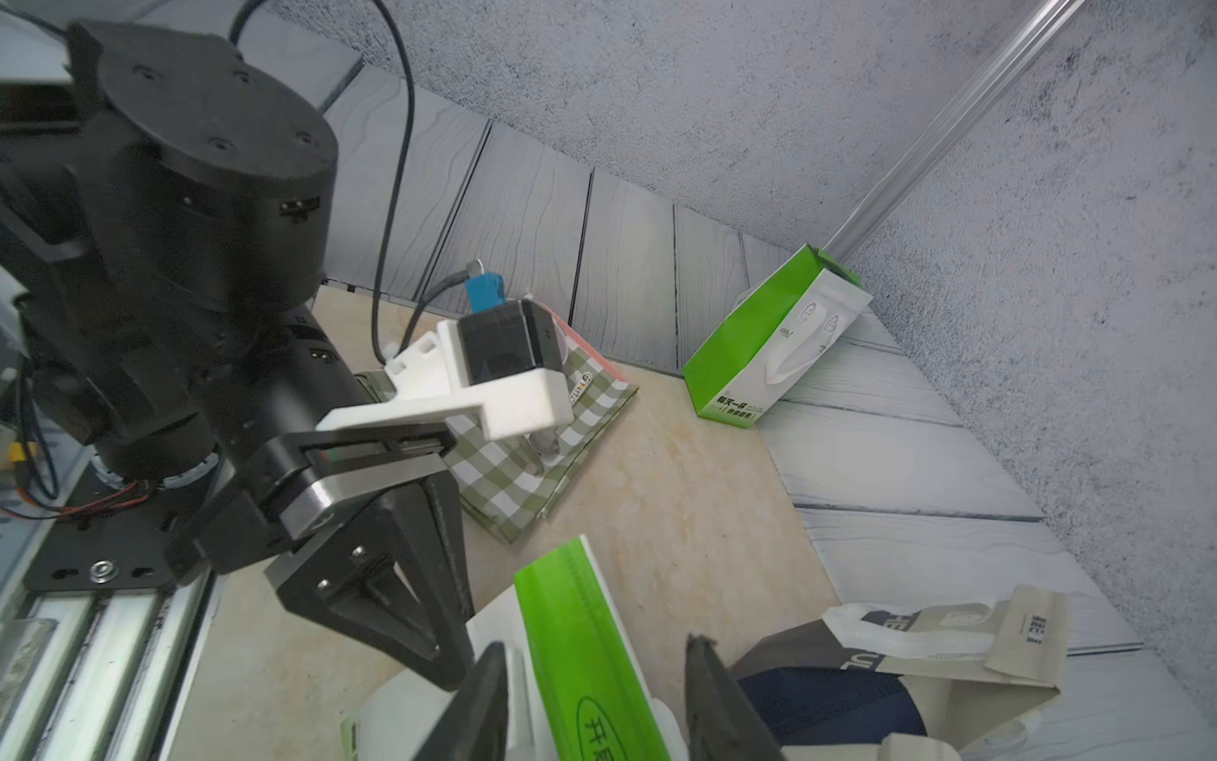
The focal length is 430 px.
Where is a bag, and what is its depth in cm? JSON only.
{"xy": [792, 315], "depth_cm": 56.9}
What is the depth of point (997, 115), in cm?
54.0
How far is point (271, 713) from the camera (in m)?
0.276
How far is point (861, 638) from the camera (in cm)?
32.4
